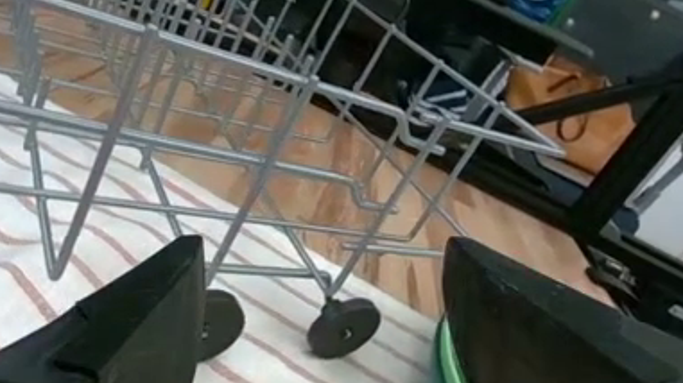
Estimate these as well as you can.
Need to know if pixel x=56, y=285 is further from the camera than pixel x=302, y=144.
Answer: no
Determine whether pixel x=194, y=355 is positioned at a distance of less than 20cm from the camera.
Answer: yes
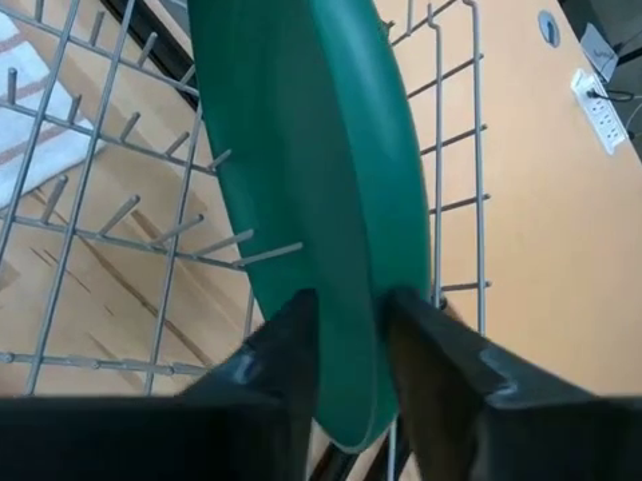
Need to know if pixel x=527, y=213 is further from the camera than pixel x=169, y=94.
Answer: yes
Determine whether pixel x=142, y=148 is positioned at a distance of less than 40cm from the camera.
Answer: yes
